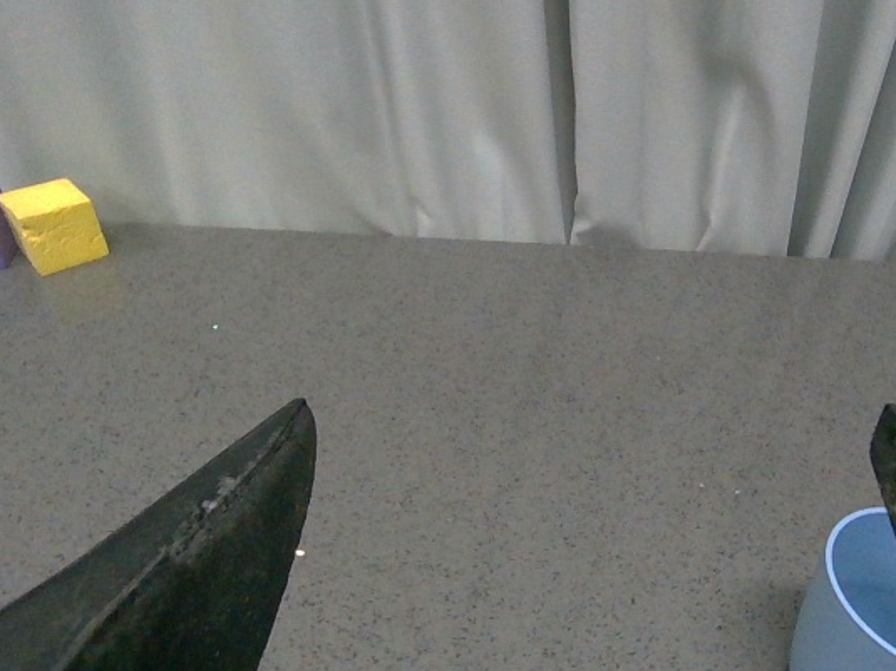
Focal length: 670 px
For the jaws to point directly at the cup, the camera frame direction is down.
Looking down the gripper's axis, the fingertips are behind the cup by 3.1 inches.
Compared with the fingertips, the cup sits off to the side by 4.6 inches right.
